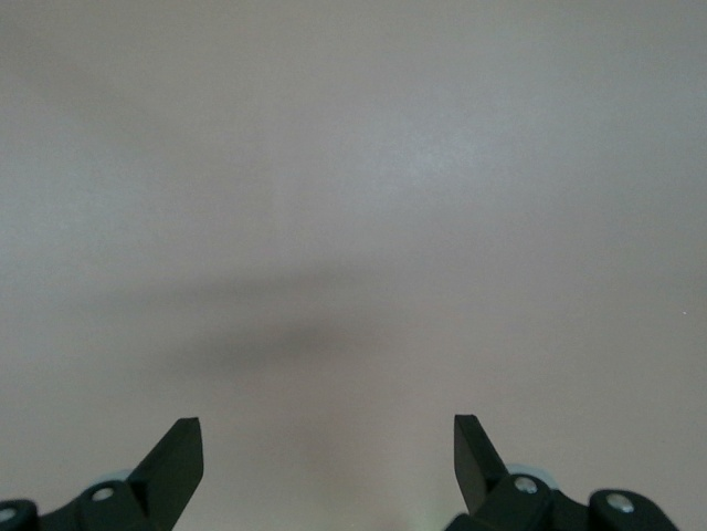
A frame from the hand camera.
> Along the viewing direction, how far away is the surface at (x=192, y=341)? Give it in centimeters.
63.6
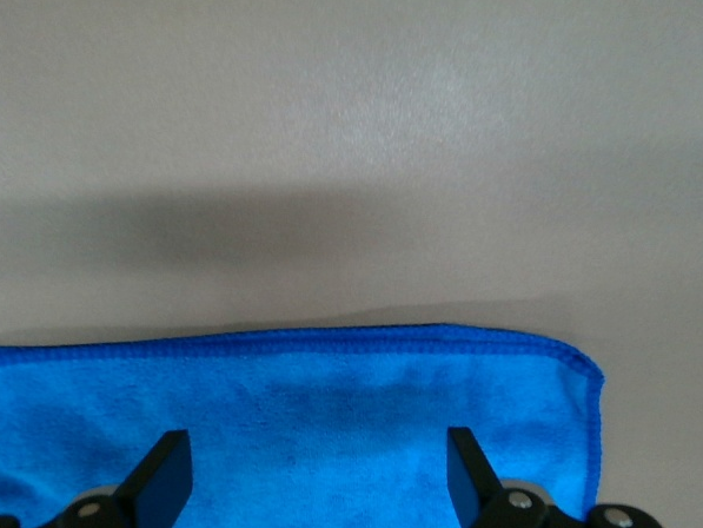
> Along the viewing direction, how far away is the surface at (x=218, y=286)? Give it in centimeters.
17.5
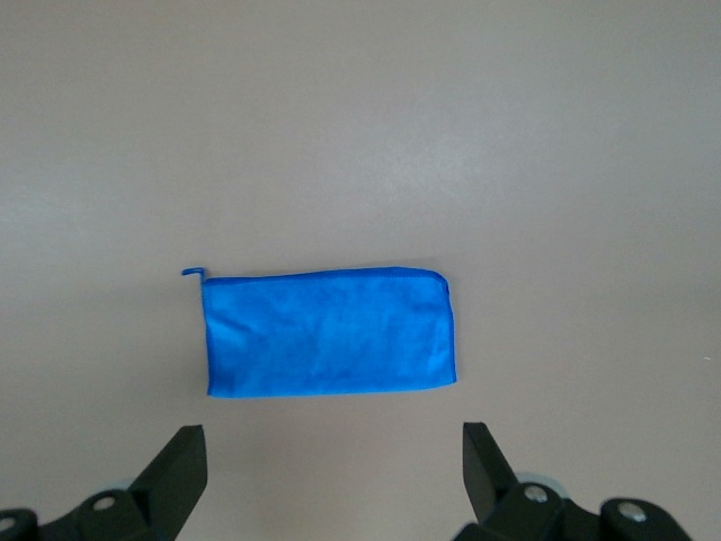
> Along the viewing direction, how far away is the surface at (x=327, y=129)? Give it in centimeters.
48.9
